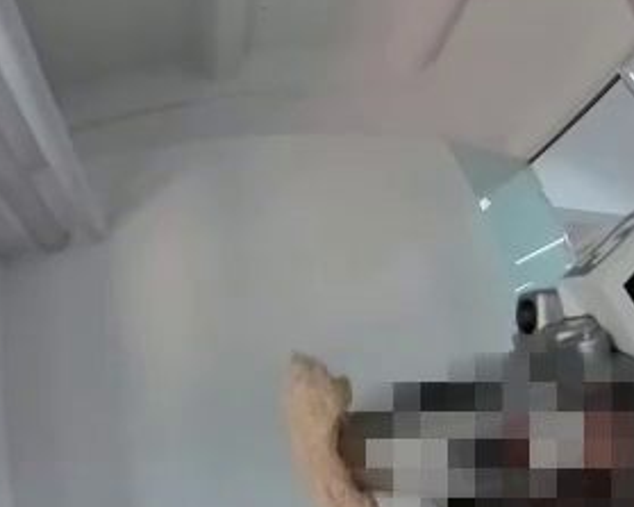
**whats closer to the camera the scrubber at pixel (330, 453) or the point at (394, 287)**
scrubber at pixel (330, 453)

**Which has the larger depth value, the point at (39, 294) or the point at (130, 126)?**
point at (130, 126)

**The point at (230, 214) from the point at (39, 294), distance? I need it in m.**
1.01

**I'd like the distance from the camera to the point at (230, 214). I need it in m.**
1.69

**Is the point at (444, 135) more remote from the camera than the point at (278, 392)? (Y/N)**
Y

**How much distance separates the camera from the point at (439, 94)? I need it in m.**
2.61

